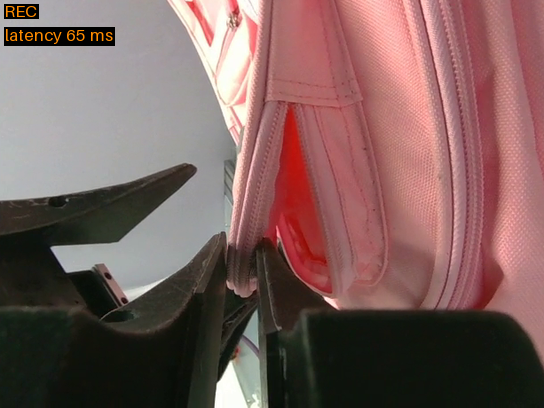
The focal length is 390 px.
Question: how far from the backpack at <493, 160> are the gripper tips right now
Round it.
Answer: about 3 in

